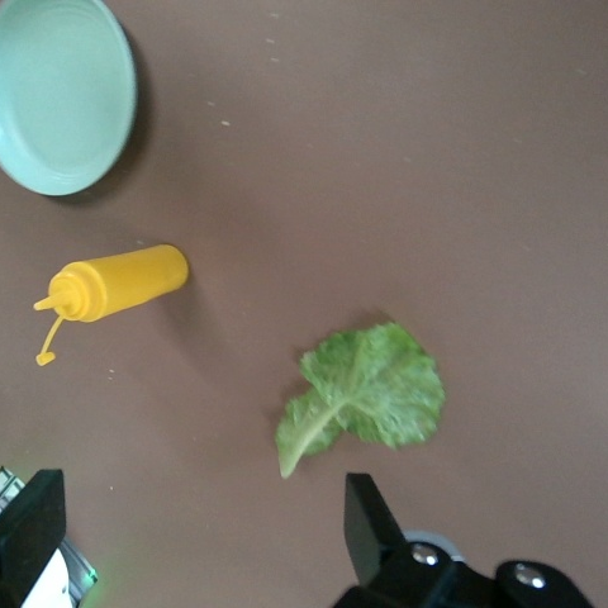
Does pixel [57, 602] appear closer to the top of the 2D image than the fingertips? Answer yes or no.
No.
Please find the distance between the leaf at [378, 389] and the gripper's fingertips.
28.9 centimetres.
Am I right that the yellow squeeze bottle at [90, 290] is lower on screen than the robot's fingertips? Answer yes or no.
No.
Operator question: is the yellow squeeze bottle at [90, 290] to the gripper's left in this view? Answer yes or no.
Yes.
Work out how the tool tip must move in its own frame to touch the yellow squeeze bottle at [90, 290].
9.7 centimetres to the left; 4.8 centimetres up; 20.1 centimetres forward.
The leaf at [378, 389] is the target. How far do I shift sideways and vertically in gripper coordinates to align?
13.1 centimetres to the right; 4.2 centimetres down.
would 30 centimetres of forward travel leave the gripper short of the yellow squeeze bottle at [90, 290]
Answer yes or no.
No.
